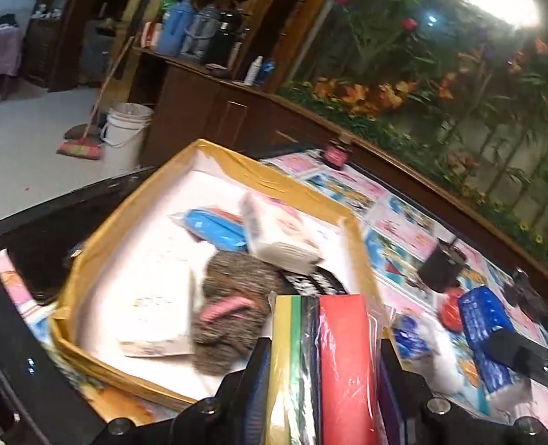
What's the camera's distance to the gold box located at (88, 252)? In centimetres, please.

17.2 cm

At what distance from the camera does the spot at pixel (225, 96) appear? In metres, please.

1.504 m

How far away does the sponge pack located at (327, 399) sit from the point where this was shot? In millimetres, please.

90 mm

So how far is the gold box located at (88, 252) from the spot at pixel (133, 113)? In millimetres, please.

1963 mm

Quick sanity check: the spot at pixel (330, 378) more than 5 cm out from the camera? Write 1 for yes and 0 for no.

1

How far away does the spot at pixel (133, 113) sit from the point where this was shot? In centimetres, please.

180.6 cm

